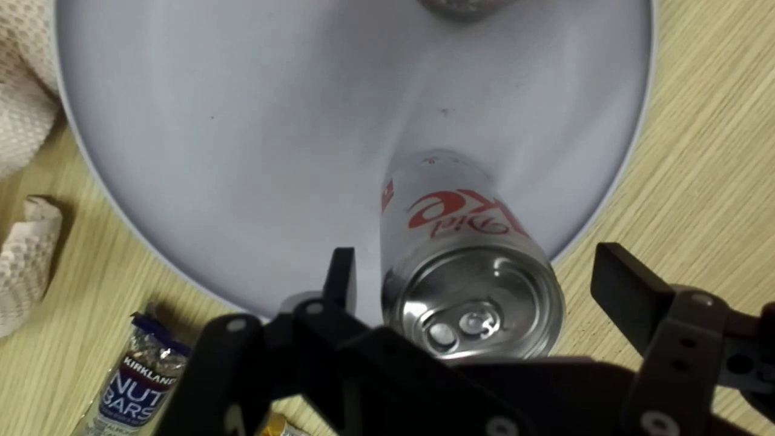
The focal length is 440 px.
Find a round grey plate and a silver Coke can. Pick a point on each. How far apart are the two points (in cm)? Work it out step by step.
Round grey plate: pixel (249, 103), depth ≈ 21.4 cm
Silver Coke can: pixel (472, 292), depth ≈ 13.5 cm
Gap across the image ≈ 12.2 cm
Depth gap = 21.4 - 13.5 = 7.9 cm
Distance = sqrt(gap across the image^2 + depth gap^2) = sqrt(12.2^2 + 7.9^2) = 14.5 cm
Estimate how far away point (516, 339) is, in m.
0.140
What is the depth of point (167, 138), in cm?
21.9
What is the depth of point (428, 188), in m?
0.172
